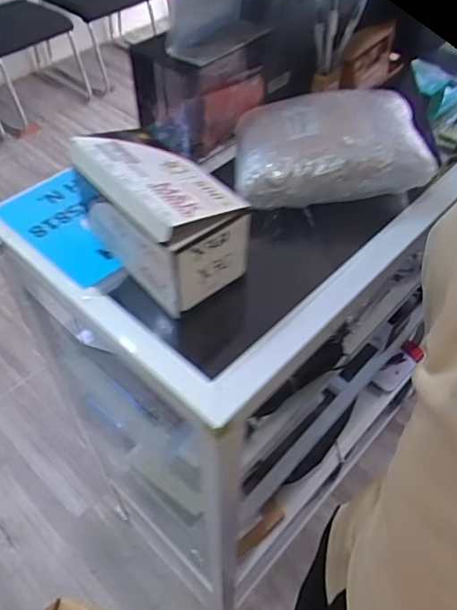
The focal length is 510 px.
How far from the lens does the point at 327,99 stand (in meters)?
0.635

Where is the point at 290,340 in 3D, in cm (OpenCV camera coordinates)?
(5.9, 3.3, 49.2)

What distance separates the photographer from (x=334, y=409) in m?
1.007

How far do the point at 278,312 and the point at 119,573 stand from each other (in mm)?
955

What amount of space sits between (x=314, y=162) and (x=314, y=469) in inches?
29.02

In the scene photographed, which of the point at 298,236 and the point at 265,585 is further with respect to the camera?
the point at 265,585

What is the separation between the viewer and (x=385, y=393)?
125.5cm

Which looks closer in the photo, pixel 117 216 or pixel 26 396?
pixel 117 216

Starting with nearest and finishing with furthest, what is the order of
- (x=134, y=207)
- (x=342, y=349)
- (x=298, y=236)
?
(x=134, y=207) → (x=298, y=236) → (x=342, y=349)

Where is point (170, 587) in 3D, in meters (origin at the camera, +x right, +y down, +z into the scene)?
(-0.144, 0.698, 1.276)

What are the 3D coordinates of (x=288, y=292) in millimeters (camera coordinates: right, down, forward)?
(81, -17, 694)

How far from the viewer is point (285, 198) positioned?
58.6 cm

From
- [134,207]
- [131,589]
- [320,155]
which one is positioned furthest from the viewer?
[131,589]

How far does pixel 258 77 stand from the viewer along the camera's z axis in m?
0.652

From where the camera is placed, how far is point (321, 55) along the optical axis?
673 millimetres

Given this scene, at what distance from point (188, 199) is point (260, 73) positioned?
0.280 meters

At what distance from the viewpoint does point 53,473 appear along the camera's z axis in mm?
1490

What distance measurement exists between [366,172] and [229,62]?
0.686ft

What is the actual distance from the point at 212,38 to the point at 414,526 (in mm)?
567

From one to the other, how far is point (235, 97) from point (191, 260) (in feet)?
0.956

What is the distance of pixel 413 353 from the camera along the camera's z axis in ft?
4.177

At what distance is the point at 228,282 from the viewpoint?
20.91 inches
